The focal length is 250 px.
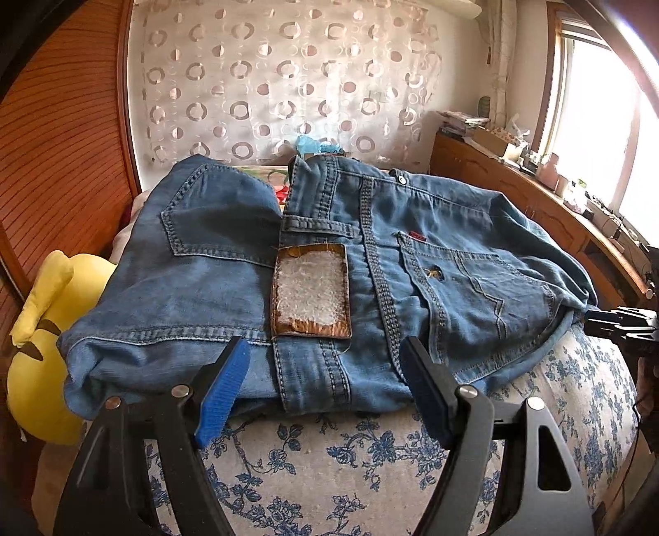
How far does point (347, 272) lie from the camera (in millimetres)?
179

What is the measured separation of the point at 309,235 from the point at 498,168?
67.56 inches

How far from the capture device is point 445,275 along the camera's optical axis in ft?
0.690

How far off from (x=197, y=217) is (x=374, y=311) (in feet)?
0.561

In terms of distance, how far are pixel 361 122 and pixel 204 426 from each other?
201.7 centimetres

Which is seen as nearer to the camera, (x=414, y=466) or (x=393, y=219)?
(x=414, y=466)

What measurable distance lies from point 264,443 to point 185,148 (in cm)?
199.0

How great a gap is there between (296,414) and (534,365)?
0.209 m

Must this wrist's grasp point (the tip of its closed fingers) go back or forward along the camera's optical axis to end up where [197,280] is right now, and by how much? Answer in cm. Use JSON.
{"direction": "forward", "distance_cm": 2.8}

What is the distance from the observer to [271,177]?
1.054 metres

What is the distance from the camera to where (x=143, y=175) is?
5.006 feet

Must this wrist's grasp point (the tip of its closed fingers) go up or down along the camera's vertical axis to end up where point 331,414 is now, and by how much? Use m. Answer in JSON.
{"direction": "down", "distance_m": 0.053}

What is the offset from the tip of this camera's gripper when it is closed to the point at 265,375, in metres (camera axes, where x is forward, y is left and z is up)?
(0.003, 0.032, -0.020)

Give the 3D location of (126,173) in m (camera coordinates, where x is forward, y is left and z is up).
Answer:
(0.725, 0.781, 0.416)

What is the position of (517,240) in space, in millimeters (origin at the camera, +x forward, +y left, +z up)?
(280, -274, 53)

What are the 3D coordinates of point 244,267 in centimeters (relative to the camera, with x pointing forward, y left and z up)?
(18.4, 5.8, 0.8)

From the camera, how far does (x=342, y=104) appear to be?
154.2 cm

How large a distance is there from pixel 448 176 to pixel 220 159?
5.779 ft

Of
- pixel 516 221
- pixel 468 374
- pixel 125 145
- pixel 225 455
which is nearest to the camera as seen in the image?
pixel 225 455

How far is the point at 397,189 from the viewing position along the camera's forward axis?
226 mm

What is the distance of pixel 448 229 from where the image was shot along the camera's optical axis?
25.9cm

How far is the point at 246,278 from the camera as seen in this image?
0.176 m

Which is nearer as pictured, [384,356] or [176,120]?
[384,356]

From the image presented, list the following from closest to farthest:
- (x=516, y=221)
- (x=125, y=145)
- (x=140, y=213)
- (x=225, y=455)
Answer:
(x=225, y=455) < (x=140, y=213) < (x=516, y=221) < (x=125, y=145)

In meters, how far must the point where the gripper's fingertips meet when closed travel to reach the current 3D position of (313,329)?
0.022

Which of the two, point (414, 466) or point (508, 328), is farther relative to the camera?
point (508, 328)

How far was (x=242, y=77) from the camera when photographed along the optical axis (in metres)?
1.265
